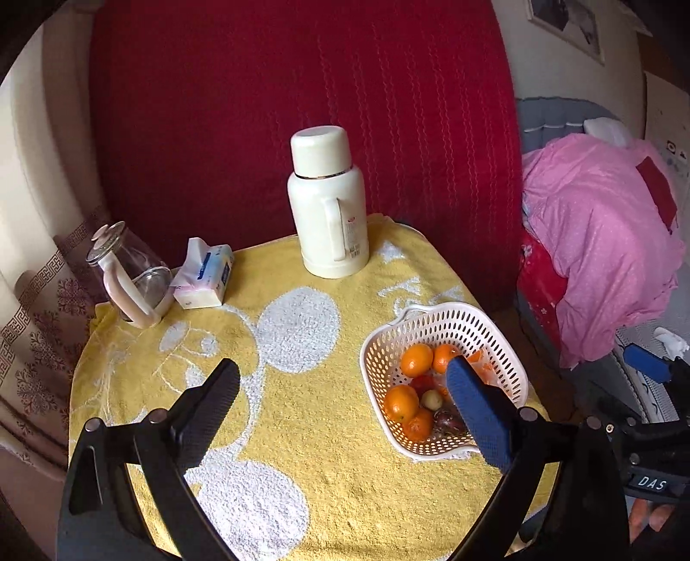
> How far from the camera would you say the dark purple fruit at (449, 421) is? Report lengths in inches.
9.0 inches
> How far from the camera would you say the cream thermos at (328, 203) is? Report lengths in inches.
13.9 inches
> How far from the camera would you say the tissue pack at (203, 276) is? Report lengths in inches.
17.0 inches
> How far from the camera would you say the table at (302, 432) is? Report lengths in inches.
11.1 inches
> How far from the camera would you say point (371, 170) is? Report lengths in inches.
33.6 inches
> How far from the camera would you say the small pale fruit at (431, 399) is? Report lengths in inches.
10.4 inches
